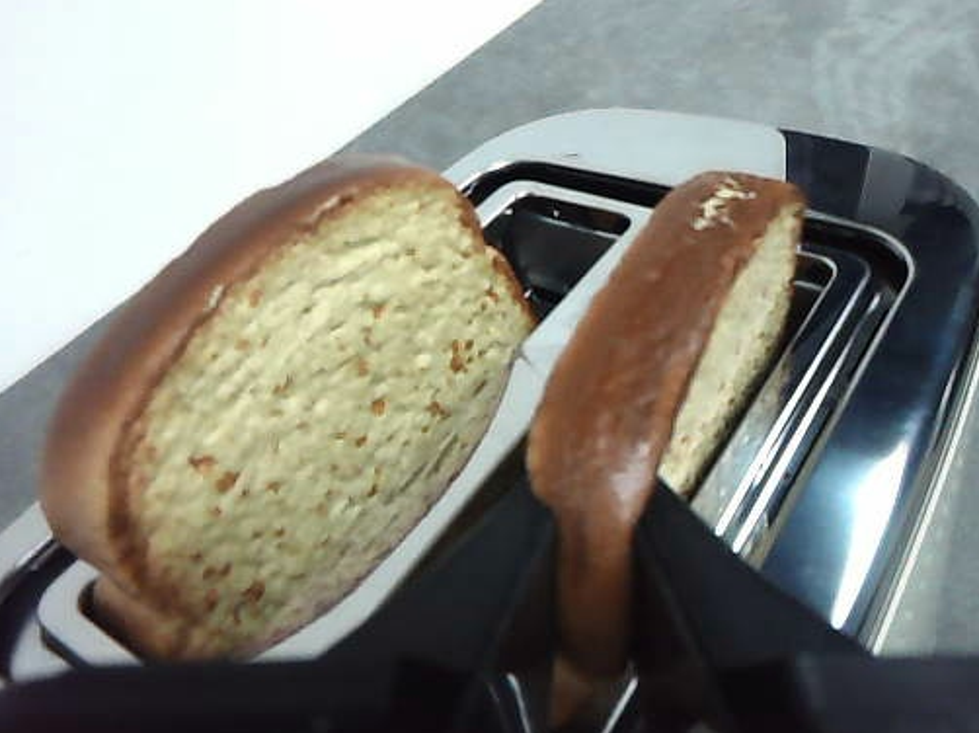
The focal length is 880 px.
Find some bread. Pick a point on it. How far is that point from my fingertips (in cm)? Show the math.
Where the fingertips would meet: pixel (590, 487), depth ≈ 13.3 cm
Bread: pixel (279, 404), depth ≈ 16.7 cm
Ahead = object depth - fingertip depth = 16.7 - 13.3 = 3.4 cm
Right of the fingertips ≈ -5.8 cm
Down from the fingertips ≈ -0.9 cm
Straight-line distance = √(ahead² + right² + down²) = √(3.4² + (-5.8)² + (-0.9)²) = 6.8 cm
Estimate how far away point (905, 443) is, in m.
0.161
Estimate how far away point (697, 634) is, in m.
0.083
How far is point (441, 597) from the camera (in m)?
0.089
